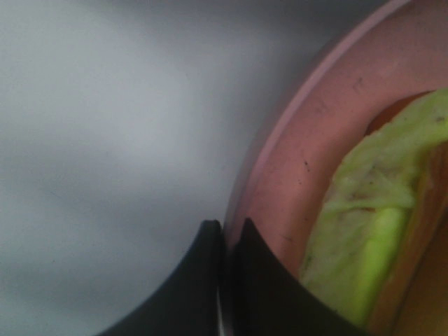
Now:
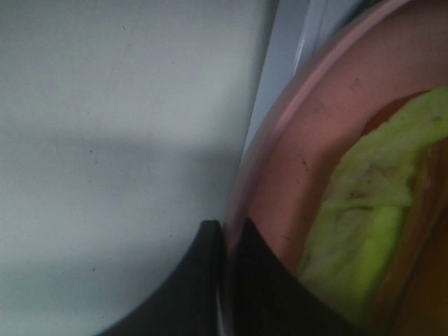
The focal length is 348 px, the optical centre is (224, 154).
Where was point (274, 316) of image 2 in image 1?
on the gripper
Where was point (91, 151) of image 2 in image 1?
hidden
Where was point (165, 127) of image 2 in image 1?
hidden
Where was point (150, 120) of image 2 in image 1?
hidden
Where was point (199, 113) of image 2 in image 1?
hidden
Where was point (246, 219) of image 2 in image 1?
on the gripper
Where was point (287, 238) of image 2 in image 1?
moved
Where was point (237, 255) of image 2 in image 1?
on the gripper
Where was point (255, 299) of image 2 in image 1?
on the gripper
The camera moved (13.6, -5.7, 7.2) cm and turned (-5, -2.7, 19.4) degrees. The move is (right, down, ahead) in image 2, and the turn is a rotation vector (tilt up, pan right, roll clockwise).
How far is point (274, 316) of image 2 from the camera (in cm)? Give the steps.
Match in image 1: it moves with the camera, so can't triangulate
Depth ≈ 6.5 cm
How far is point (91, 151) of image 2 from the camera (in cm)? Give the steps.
Match in image 1: hidden, so can't triangulate
Depth ≈ 17.5 cm
